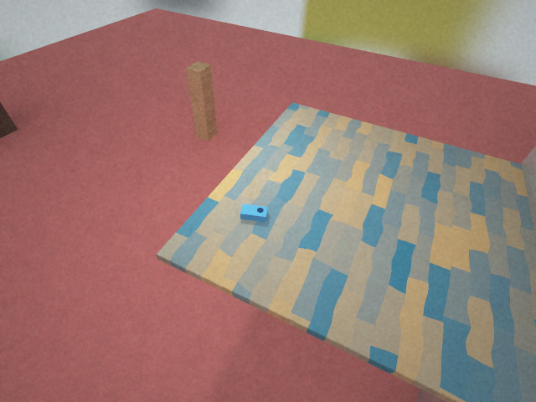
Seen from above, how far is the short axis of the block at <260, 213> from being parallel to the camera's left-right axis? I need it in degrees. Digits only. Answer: 85
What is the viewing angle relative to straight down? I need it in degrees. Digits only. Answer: 44
